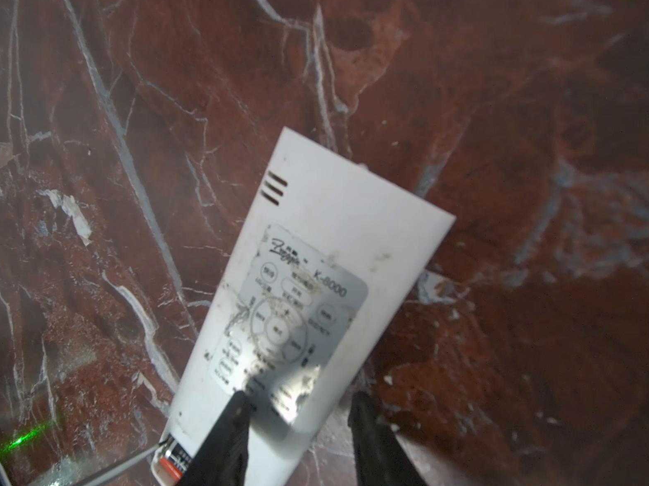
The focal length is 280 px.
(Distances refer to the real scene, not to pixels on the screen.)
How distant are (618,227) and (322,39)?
0.095 m

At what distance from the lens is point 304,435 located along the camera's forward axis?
0.089 metres

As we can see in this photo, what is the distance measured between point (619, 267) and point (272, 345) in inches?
3.65

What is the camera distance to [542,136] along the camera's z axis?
0.256 ft

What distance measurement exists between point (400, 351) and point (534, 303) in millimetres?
38

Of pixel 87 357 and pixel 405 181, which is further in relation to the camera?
pixel 87 357

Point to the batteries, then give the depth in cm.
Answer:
(170, 460), 11.2 cm

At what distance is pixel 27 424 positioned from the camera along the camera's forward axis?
186 mm

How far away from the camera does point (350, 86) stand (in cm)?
9.2

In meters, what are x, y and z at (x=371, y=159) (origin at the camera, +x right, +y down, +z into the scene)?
(0.014, -0.025, 0.092)

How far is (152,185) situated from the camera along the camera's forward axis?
12.4 centimetres

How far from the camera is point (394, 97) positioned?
88 mm

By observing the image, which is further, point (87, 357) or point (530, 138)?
point (87, 357)

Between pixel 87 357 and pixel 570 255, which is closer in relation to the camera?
pixel 570 255

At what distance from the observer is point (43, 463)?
0.183 m

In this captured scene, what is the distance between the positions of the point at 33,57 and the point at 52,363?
0.178 metres

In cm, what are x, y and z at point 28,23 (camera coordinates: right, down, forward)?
(-17.2, -12.0, 14.5)

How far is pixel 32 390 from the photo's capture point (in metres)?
0.179
